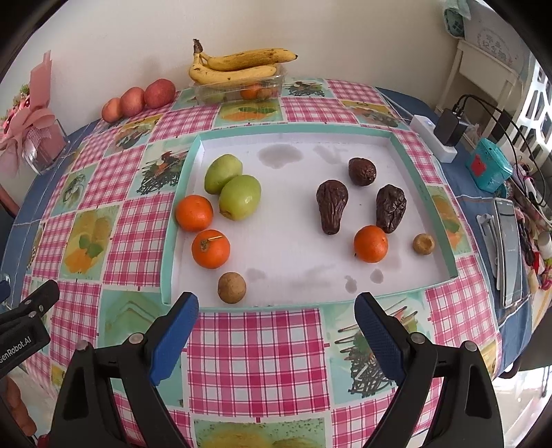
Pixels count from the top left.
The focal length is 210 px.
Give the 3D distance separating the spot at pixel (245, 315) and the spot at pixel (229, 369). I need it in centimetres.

5.1

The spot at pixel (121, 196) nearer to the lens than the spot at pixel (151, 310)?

No.

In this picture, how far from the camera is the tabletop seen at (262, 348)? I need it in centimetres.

16.1

